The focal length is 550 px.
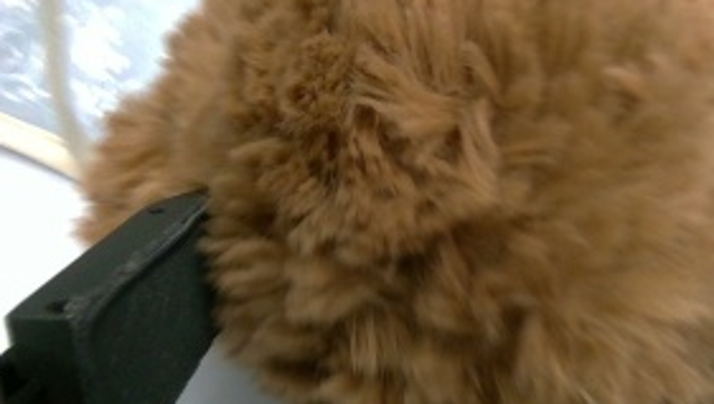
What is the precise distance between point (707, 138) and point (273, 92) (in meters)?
0.059

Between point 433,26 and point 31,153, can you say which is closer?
point 433,26

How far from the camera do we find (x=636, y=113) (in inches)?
2.56

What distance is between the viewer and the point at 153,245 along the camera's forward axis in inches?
3.01

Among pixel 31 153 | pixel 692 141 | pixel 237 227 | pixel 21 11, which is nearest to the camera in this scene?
pixel 692 141

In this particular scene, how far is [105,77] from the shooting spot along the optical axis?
8.94 inches

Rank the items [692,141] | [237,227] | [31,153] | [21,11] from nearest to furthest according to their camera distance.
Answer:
[692,141] < [237,227] < [31,153] < [21,11]

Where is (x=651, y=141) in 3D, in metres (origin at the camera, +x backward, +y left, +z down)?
(-0.065, -0.037, -0.008)

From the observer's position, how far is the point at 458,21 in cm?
6.9

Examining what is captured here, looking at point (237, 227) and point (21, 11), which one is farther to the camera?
point (21, 11)

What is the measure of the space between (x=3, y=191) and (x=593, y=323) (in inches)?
7.96

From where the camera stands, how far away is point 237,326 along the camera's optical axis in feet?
0.287

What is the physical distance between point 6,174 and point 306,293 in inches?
6.82

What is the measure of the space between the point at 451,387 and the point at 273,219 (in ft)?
0.112

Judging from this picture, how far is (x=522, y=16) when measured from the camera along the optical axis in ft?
0.219

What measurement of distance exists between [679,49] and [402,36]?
36 millimetres

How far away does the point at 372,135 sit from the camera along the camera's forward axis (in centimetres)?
7.3

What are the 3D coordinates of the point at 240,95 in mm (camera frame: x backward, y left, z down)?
(-83, 17, -16)

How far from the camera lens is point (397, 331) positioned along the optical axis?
75 millimetres

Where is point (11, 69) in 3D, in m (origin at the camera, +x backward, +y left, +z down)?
(-0.233, 0.136, -0.053)

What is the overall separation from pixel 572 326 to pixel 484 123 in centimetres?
2.8

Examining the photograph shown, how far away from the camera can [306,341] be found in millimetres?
80
